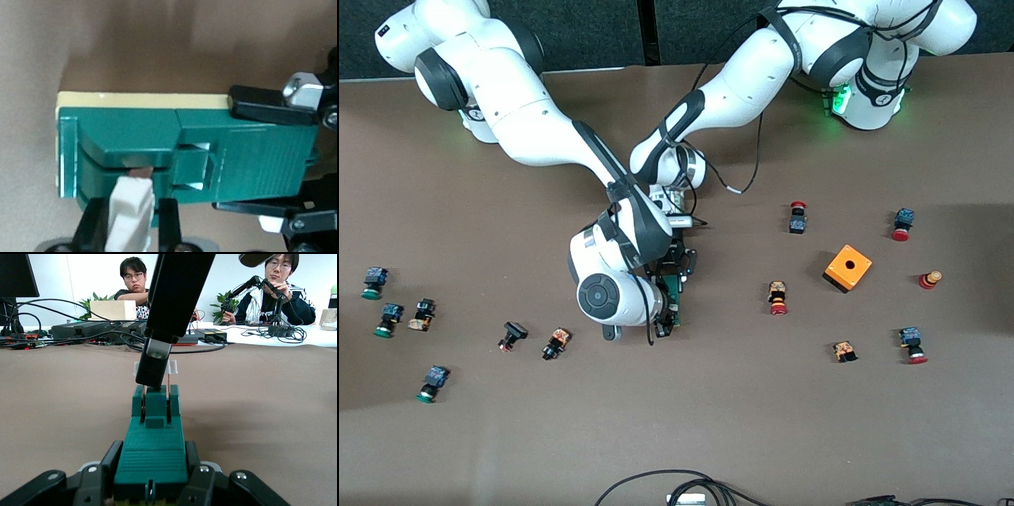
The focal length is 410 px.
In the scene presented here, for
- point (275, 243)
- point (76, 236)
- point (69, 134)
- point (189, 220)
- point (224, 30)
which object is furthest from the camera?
point (275, 243)

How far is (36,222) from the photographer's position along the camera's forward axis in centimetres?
22.7

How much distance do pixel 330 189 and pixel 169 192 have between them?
9.3cm

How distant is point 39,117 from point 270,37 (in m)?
0.119

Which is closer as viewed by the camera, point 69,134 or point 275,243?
point 69,134

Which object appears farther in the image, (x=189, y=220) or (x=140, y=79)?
(x=189, y=220)

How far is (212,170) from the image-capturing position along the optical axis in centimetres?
18.8

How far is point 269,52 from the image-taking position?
0.658 ft

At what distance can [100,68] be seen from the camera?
18.8 cm

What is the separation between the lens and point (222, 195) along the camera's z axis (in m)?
0.197

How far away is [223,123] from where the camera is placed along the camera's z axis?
18.2 cm

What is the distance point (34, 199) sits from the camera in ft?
0.717

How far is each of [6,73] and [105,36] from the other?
1.88 inches

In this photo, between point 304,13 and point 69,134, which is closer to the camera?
point 69,134

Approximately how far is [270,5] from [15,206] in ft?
0.546

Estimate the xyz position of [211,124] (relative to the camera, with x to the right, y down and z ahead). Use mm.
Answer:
(19, -1, 180)

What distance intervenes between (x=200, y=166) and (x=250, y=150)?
24mm

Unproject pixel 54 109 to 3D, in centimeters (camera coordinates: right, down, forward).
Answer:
(-5.5, -0.8, 19.4)

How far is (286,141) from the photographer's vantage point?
0.192m

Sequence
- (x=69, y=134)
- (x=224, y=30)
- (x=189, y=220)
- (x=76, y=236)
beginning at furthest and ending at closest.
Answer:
(x=189, y=220), (x=224, y=30), (x=69, y=134), (x=76, y=236)

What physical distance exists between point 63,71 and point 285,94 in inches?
4.10

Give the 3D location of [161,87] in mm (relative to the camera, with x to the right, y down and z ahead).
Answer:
(-3, -19, 199)

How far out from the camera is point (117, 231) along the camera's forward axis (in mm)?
147
